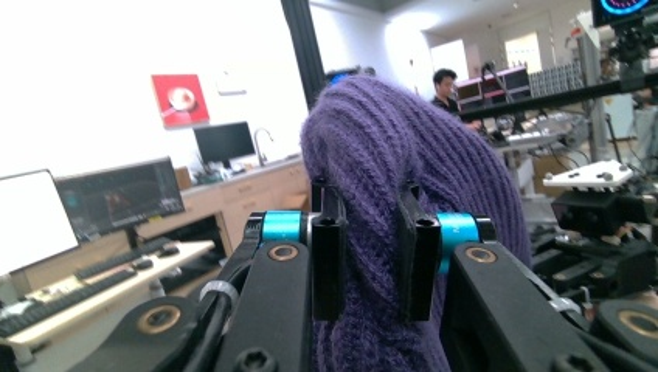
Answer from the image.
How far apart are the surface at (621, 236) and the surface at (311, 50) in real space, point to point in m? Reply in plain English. 1.359 meters or so.
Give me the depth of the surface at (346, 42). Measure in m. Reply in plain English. Looks like 4.709 meters.
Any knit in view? yes
